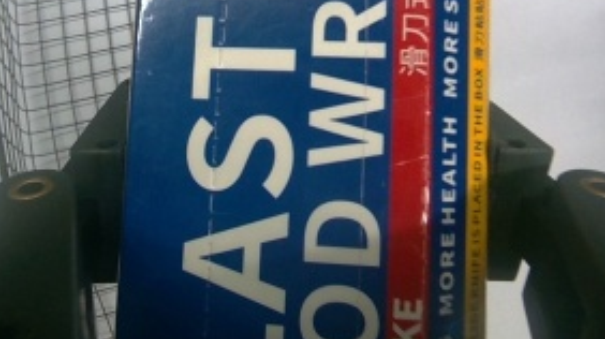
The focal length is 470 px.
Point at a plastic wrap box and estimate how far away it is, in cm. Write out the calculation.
Position in the image: (299, 131)
Edges: (129, 121), (487, 123)
Size in the image = √((487 − 129)² + (123 − 121)²) = 358 px
True size ≈ 5.5 cm
Distance from the camera = focal length × true size / size in the image = 470 × 5.5 / 358 = 7.2 cm
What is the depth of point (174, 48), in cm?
7.3
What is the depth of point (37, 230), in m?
0.06
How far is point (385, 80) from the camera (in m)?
0.07
